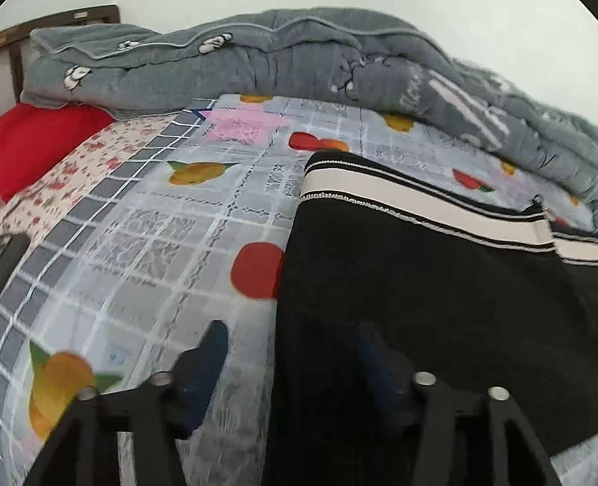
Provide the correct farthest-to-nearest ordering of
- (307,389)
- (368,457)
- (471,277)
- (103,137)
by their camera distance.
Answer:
(103,137)
(471,277)
(307,389)
(368,457)

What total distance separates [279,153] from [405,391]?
30.1cm

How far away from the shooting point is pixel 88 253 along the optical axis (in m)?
0.169

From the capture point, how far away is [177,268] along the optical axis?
0.171 m

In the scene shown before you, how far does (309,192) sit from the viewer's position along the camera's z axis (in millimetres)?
201

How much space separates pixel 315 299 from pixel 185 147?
0.272m

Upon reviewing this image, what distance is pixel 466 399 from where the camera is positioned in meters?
0.061

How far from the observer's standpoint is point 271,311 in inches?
6.11

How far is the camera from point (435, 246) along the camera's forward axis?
7.06 inches

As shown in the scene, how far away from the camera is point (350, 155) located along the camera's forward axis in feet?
0.743

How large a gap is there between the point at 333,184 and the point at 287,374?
5.56 inches

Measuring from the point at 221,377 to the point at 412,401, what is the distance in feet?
0.312

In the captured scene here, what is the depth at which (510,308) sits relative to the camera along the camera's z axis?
0.145 metres

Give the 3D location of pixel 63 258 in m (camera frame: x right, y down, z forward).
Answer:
(-0.196, 0.010, 0.161)

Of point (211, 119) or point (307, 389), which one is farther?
point (211, 119)

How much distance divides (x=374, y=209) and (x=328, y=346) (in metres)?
0.108

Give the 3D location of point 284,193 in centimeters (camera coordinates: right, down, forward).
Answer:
(-1.3, -4.5, 24.5)

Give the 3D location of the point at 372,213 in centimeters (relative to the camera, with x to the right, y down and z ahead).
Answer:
(5.2, -2.2, 18.8)

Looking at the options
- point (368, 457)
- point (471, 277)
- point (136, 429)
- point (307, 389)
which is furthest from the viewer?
point (471, 277)

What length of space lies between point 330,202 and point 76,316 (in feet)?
0.646

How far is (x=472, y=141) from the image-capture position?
0.391 meters

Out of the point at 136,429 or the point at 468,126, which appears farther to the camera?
the point at 468,126

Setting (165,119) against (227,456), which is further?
(165,119)
